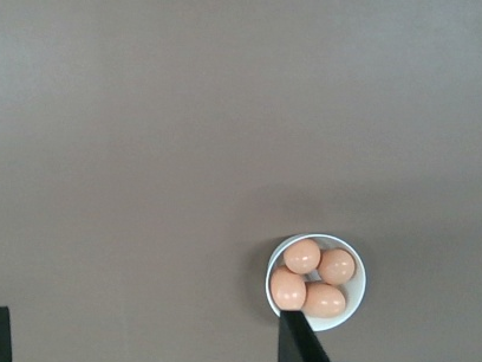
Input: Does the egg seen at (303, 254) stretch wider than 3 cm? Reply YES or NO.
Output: YES
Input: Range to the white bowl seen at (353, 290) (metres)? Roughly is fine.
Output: Estimated at 0.55 m.
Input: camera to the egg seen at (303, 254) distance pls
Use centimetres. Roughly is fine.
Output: I'd say 53 cm.
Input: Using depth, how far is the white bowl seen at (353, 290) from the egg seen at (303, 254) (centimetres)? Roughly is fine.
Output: The distance is about 9 cm.
